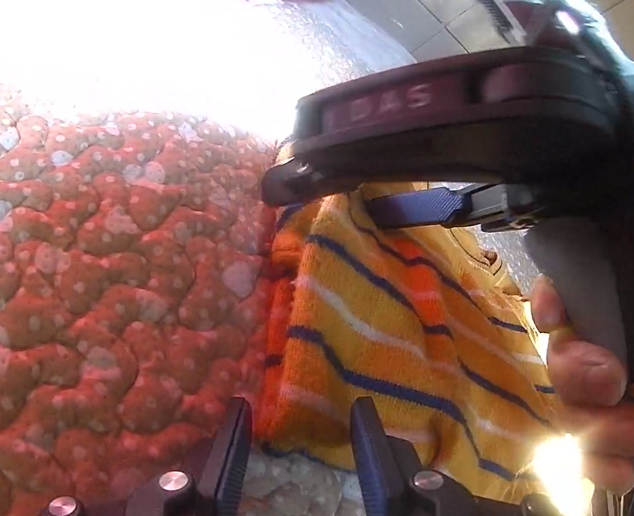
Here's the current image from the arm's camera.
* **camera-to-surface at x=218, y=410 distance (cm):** 11.6
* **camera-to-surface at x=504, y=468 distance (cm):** 16.0
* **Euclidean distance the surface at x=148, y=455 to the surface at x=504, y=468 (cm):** 17.4
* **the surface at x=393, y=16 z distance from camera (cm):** 174.0
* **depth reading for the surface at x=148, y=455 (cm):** 9.0
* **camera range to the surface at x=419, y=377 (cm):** 14.8
